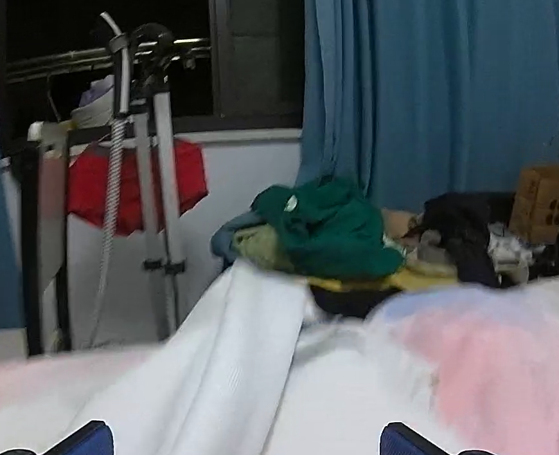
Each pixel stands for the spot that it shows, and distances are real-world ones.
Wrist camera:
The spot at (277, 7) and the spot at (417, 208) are 3 feet apart.
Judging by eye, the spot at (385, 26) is 6 feet from the camera.
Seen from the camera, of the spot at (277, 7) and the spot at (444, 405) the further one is the spot at (277, 7).
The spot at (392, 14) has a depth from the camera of 6 feet.
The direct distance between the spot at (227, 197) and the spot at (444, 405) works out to 5 feet.
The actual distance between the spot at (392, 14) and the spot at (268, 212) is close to 3 feet.
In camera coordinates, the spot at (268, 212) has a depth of 5 feet.
